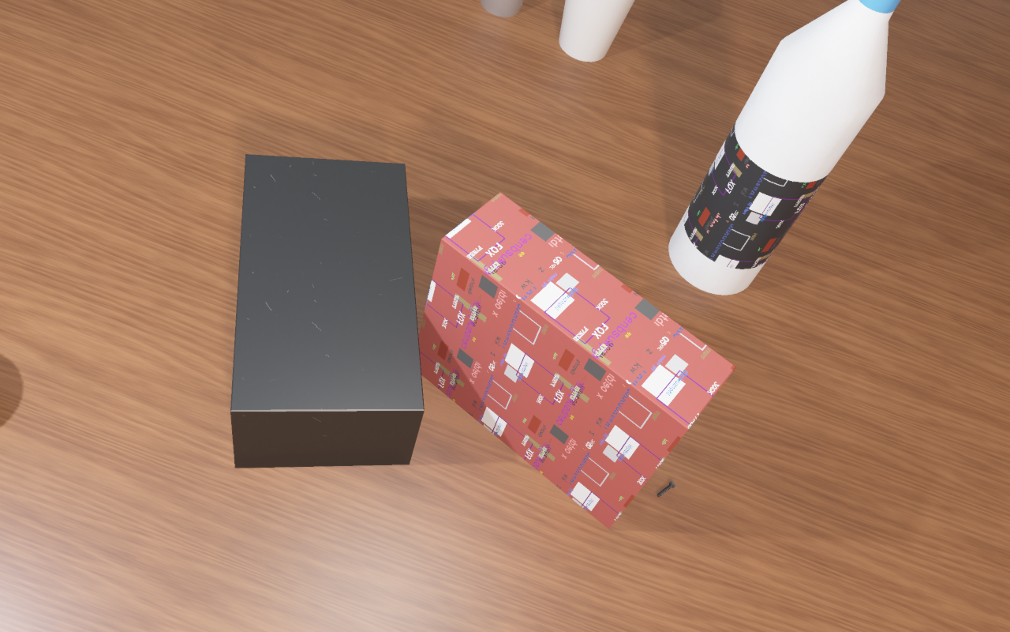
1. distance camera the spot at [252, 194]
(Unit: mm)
roughly 680 millimetres
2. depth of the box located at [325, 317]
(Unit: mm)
roughly 631 millimetres
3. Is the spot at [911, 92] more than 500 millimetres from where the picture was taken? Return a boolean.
true
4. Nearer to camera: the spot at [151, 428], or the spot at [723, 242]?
the spot at [151, 428]
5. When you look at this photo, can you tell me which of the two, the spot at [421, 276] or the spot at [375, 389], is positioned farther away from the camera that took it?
the spot at [421, 276]
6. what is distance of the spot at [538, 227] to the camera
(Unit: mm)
roughly 616 millimetres
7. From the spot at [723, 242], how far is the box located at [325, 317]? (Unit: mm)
roughly 362 millimetres
